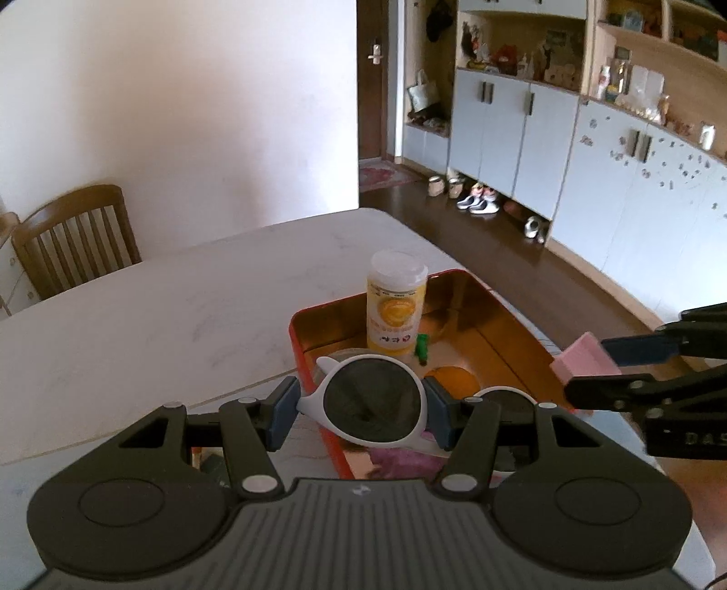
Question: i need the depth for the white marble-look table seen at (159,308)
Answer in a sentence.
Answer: The photo places the white marble-look table seen at (159,308) at a depth of 0.382 m.

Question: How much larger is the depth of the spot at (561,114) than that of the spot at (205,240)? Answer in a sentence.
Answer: The additional distance from the camera to the spot at (561,114), beyond the spot at (205,240), is 0.288 m.

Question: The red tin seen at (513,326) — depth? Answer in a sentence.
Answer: The red tin seen at (513,326) is at a depth of 0.284 m.

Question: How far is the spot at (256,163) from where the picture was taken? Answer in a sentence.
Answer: From the viewpoint of this photo, the spot at (256,163) is 1.064 m away.

